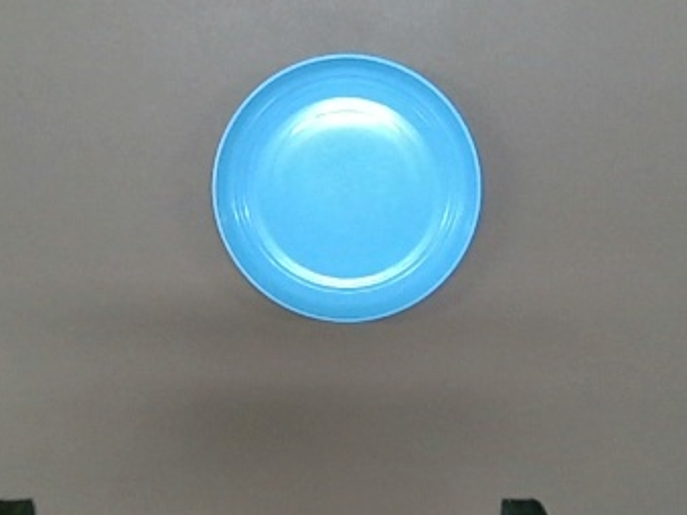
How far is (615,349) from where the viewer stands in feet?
2.03

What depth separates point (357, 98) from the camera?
0.58m

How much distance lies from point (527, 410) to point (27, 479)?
0.40 meters

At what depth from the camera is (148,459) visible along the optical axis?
0.62m

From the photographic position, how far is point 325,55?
1.903ft

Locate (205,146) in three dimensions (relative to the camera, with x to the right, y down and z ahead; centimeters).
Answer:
(-10.4, -8.3, 58.6)

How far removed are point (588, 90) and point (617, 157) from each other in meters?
0.06

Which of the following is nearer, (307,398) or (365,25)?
(365,25)

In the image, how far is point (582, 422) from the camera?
0.63 metres

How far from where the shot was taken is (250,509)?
633 mm

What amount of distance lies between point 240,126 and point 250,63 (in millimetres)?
50

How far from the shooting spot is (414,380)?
0.62 metres

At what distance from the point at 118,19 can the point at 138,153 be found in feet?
0.33

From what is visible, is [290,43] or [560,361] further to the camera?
[560,361]

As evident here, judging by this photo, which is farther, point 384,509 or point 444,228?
point 384,509

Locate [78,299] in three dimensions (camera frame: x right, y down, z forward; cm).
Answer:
(-20.6, 3.2, 60.4)

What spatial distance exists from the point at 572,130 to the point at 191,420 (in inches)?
14.51

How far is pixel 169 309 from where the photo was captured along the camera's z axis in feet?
1.99

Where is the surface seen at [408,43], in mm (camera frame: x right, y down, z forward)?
(48, -159, 578)

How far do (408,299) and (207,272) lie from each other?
15.4 cm

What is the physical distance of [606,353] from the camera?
619 mm
